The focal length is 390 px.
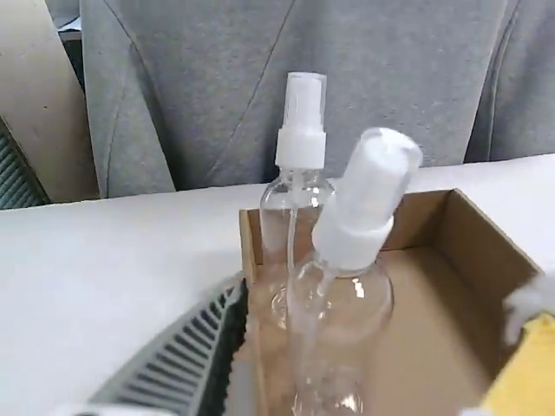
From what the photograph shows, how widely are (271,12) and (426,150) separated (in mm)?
202

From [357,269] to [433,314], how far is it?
13.7 centimetres

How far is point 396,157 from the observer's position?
0.114m

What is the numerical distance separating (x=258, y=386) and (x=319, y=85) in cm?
13.2

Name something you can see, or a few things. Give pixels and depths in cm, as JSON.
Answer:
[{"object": "cardboard box", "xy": [468, 235], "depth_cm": 25.5}]

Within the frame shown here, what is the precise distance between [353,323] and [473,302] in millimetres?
145

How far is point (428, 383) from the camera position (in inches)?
8.30

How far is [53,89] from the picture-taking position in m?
1.017

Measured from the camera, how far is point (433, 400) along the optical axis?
0.664 feet

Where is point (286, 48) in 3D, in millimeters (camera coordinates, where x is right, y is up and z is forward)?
(7, 136, 332)

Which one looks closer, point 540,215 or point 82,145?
point 540,215

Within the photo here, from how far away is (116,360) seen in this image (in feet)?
0.754

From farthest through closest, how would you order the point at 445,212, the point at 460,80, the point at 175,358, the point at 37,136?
1. the point at 37,136
2. the point at 460,80
3. the point at 445,212
4. the point at 175,358

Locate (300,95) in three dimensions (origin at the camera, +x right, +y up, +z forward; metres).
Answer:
(0.010, 0.051, 0.176)

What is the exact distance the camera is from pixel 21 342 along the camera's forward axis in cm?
24.1

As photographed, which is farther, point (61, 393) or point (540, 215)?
point (540, 215)

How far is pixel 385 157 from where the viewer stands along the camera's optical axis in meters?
0.113

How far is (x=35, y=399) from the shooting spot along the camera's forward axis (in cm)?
21.0
